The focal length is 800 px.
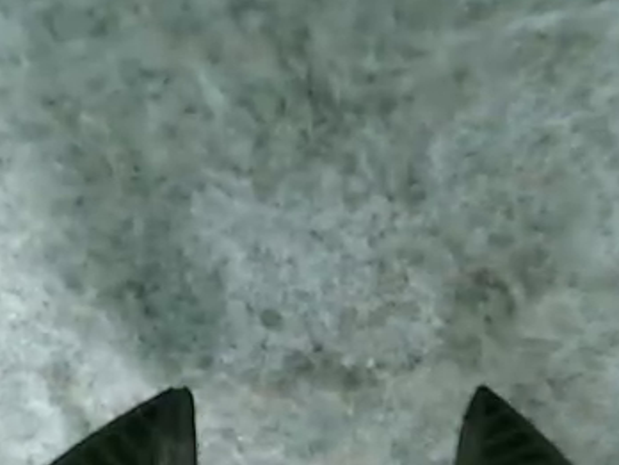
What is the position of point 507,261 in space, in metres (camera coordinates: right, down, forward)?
(0.029, 0.004, 0.121)

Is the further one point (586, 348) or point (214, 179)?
point (586, 348)

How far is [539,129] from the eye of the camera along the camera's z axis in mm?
111

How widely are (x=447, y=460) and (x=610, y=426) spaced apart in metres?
0.028

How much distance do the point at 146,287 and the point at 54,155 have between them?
0.024 meters

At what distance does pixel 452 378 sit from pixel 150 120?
6.5 centimetres

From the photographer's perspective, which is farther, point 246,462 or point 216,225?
point 246,462

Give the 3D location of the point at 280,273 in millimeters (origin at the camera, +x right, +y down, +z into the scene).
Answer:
(-4, 6, 117)

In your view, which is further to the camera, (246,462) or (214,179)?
(246,462)

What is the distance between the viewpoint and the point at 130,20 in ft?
0.316

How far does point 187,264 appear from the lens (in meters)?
0.115

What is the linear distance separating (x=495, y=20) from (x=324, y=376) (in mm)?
59

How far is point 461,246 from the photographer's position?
0.390ft

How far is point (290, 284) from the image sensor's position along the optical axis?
0.118 m

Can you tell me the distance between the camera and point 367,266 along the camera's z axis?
0.389ft

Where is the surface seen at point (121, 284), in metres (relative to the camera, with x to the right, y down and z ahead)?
(-0.027, 0.007, 0.115)

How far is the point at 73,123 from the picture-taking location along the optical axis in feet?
0.334

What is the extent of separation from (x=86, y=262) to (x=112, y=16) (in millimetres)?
35

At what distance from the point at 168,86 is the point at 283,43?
0.015 m

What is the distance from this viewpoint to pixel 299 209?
112 millimetres

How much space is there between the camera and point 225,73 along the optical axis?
0.332 ft
